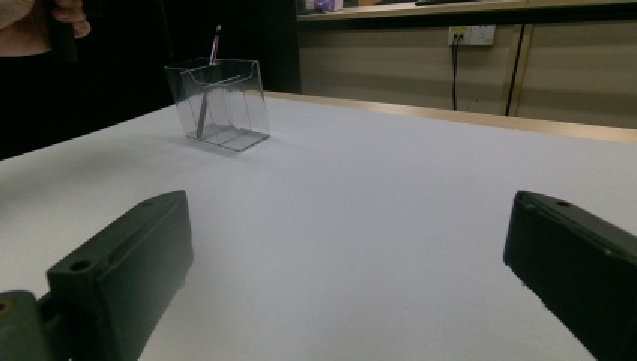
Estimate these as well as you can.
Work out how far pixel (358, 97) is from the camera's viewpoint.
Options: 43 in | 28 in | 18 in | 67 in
67 in
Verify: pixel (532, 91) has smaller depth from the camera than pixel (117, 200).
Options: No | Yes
No
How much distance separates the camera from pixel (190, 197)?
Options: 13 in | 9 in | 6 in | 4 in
13 in
